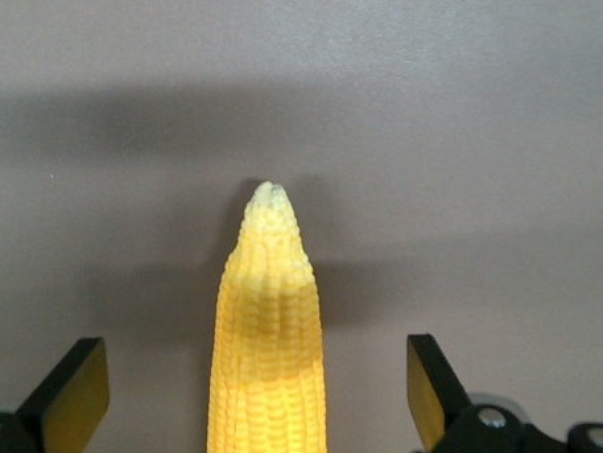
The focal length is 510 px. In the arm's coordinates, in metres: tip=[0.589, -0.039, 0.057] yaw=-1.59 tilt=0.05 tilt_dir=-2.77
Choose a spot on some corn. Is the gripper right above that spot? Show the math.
Corn: at (267, 375)
Where the gripper would land: (259, 323)
Error right in the picture ≈ 0.002 m
Error up in the picture ≈ -0.019 m
Picture right, in the arm's axes = (cos(yaw), sin(yaw)) = (cos(-1.59), sin(-1.59)) = (-0.019, -1.000)
Picture up, in the arm's axes = (-sin(yaw), cos(yaw)) = (1.000, -0.019)
Move = error right · picture right + error up · picture up = 0.002 · (-0.019, -1.000) + (-0.019) · (1.000, -0.019) = (-0.019, -0.002) m
Goal = tip + move = (0.589, -0.039) + (-0.019, -0.002) = (0.570, -0.041) m
Length of the move = √((-0.019)² + (-0.002)²) = 0.019 m
Lined up (within 0.02 m)? 0.019 < 0.02, so yes
